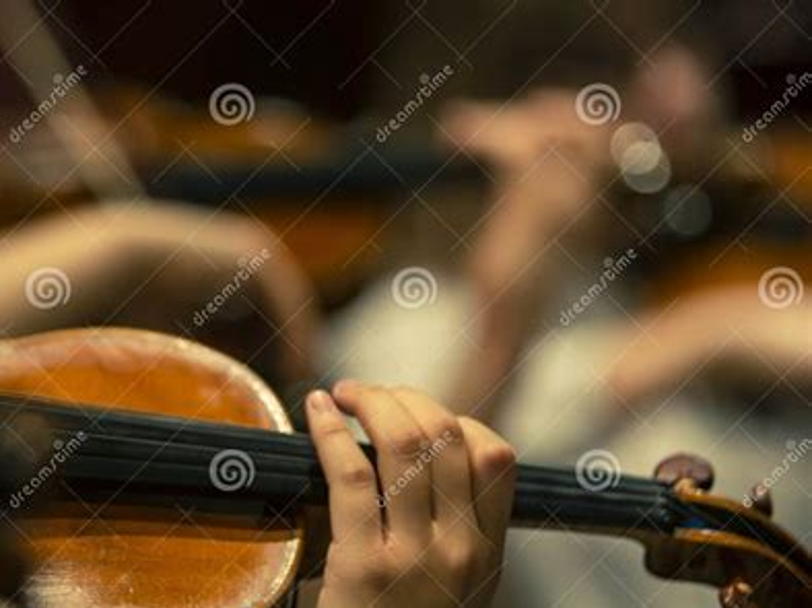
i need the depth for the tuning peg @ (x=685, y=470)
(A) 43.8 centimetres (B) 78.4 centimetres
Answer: B
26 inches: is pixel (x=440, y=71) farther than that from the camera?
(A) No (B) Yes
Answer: B
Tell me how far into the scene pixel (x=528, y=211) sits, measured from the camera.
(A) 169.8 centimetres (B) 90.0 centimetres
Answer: B
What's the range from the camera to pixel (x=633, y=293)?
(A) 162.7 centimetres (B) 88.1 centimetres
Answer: B
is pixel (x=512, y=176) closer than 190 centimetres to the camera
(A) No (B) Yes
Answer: B
